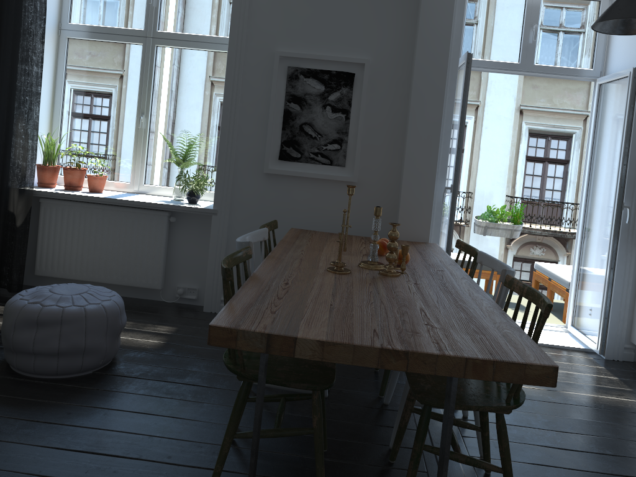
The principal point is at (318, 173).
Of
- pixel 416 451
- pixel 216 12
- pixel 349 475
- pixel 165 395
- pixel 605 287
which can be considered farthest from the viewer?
pixel 216 12

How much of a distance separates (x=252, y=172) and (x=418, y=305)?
2191mm

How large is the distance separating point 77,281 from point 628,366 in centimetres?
408

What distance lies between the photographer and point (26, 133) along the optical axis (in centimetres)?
395

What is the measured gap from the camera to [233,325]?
1628 millimetres

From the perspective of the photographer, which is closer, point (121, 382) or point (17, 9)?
point (121, 382)

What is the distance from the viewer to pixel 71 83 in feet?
15.1

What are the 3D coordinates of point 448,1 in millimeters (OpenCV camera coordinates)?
(884, -1166, 3714)

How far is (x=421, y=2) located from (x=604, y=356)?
2.76 metres

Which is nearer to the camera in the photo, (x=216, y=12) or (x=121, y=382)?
(x=121, y=382)

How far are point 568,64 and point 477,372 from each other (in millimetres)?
25699

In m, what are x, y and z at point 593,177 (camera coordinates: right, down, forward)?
(7.29, 0.11, 14.47)

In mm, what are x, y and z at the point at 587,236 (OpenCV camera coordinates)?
(6925, 1617, 14035)

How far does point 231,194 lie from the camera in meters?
4.05

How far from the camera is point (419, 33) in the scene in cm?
373

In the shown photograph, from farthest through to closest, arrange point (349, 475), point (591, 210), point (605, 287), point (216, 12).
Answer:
point (591, 210) > point (216, 12) > point (605, 287) > point (349, 475)

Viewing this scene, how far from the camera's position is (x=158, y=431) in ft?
7.67

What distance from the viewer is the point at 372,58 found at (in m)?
3.96

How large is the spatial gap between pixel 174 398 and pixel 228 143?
189 centimetres

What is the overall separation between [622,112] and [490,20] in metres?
13.8

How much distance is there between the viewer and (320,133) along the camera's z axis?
13.1ft

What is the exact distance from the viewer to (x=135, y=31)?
179 inches

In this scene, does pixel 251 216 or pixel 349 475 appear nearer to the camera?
pixel 349 475
